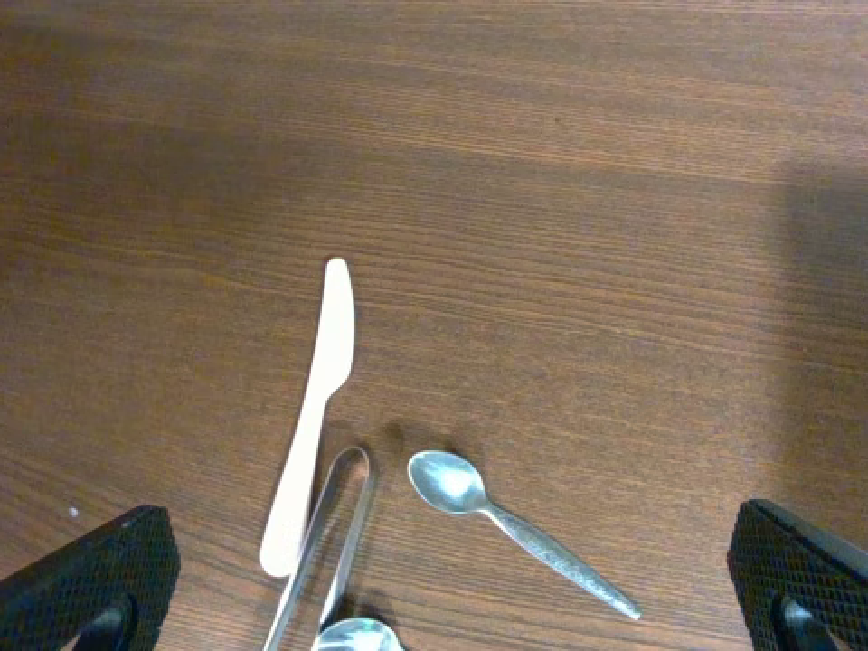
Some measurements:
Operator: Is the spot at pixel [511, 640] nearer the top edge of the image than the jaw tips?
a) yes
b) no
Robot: b) no
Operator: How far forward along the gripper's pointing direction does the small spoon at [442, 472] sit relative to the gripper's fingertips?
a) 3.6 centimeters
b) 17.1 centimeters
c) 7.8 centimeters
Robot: b) 17.1 centimeters
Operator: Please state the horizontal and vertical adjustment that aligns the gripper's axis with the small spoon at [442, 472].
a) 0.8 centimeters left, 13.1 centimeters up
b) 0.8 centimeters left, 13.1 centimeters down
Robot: b) 0.8 centimeters left, 13.1 centimeters down
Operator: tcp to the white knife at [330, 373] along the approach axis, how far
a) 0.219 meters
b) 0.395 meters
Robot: a) 0.219 meters
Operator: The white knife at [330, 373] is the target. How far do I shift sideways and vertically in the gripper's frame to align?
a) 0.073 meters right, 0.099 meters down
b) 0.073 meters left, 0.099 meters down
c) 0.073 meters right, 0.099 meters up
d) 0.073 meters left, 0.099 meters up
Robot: b) 0.073 meters left, 0.099 meters down
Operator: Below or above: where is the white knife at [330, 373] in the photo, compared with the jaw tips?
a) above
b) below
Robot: a) above
